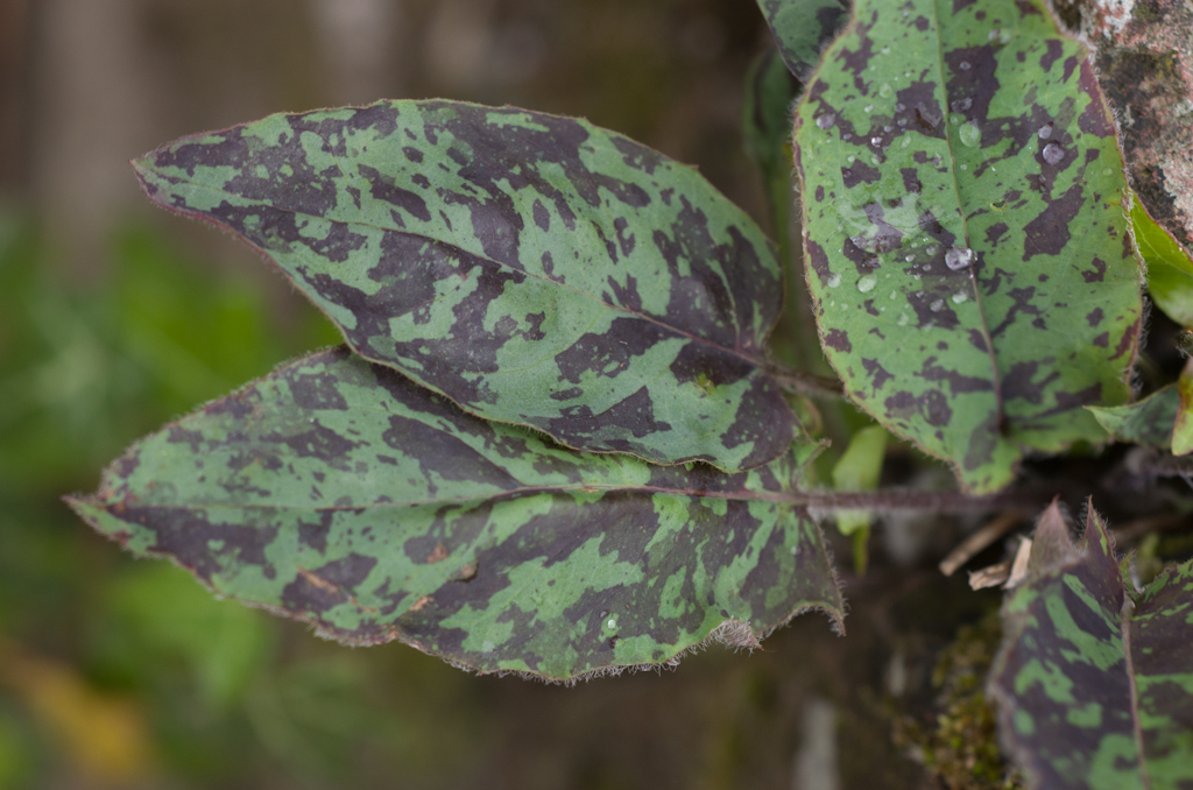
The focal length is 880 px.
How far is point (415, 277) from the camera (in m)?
0.080
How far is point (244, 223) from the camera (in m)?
0.075
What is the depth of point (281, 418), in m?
0.081
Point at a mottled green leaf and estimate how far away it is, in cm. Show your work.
Location: (459, 529)
Endpoints: (107, 475), (835, 589)
Apparent size = √((835 − 107)² + (589 − 475)²) = 737 px
Physical size ≈ 7.0 cm
Depth = focal length × physical size / apparent size = 880 × 7.0 / 737 = 8.4 cm
